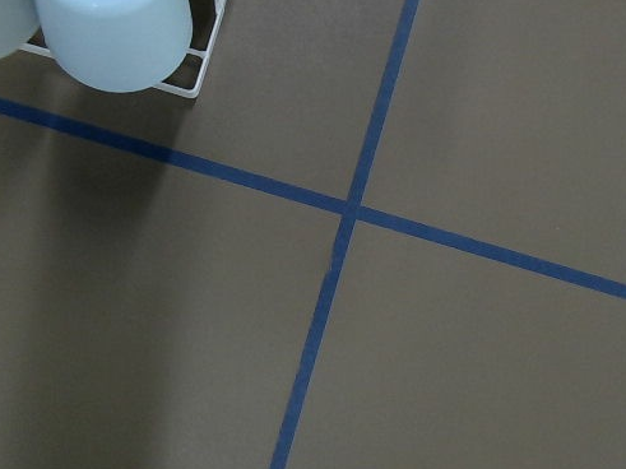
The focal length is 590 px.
Input: How distant is pixel (617, 193) from pixel (297, 371)? Use m. Leave out the unit.
Output: 0.256
Input: Find the distance between pixel (508, 117) and the camera. Use m. Leave out the unit.
Output: 0.411
Input: More than 0.9 m between the camera and pixel (37, 432)?
Output: no
Input: How far from the camera would you say pixel (119, 226) is? Use m. Leave out the unit.
Output: 0.377
Input: From this vantage point, how far off is pixel (297, 371)? Use m. Leave out the unit.
Output: 0.391
Input: How far into the scene is pixel (511, 116), counting from the camera? Use m. Leave out the unit.
Output: 0.412
Input: Work out how far pixel (65, 134) is from the camera's viewpoint. Use m. Leave out the unit.
Output: 0.373
